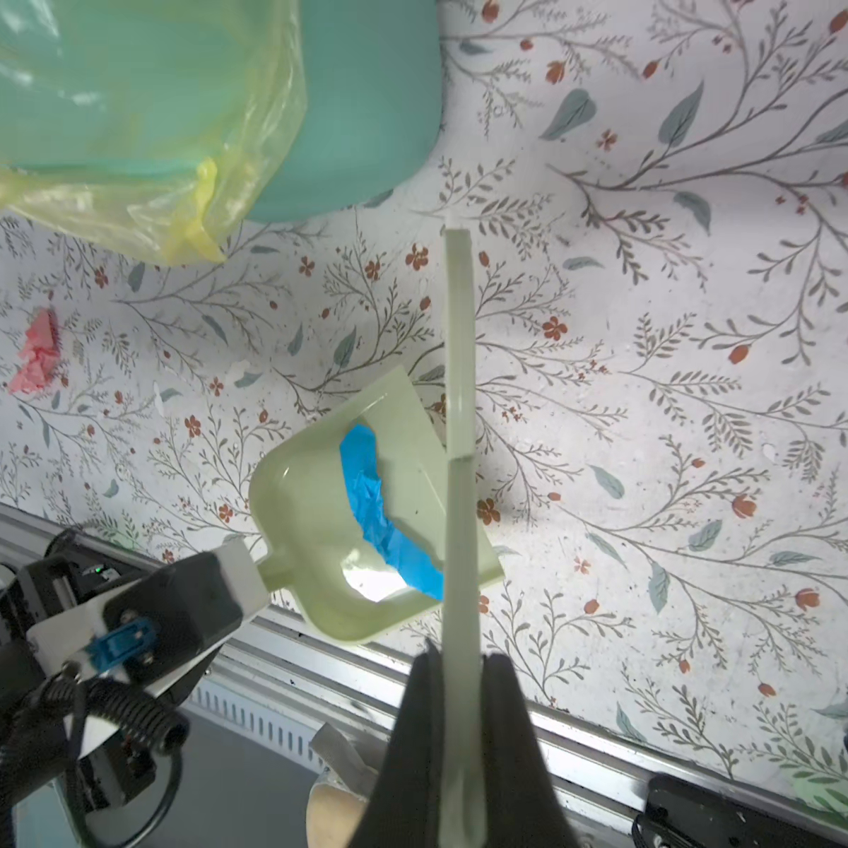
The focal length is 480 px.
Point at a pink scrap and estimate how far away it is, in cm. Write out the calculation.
Pixel: (37, 352)
Edges: (27, 395), (55, 313)
Size in the image = sqrt((55 - 27)^2 + (395 - 313)^2) = 87 px
Physical size ≈ 8.3 cm
Distance from the camera = focal length * physical size / size in the image = 480 * 8.3 / 87 = 45.8 cm
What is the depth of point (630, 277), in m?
0.275
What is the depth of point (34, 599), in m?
0.203
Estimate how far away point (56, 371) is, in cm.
48.6
